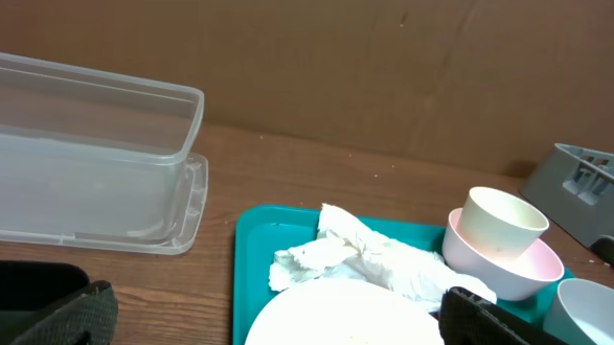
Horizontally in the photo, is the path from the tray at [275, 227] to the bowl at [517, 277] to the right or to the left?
right
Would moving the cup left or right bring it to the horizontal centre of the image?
left
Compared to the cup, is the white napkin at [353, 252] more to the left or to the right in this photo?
left
